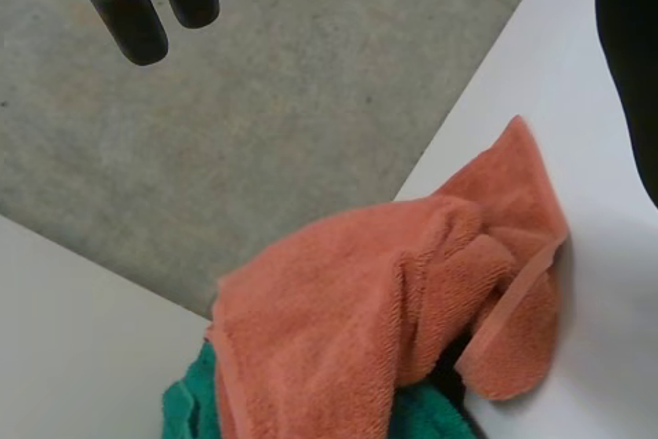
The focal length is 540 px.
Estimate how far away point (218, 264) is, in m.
0.714
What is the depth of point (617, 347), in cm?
26.4
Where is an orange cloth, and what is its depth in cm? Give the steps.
Pixel: (357, 332)
Opposite edges: (221, 426), (554, 253)
Size in the image = √((554 - 221)² + (426 - 253)²) = 375 px
Real size ≈ 22.0 cm
Distance = focal length · real size / size in the image = 540 · 22.0 / 375 = 31.7 cm
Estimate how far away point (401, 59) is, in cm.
68.8
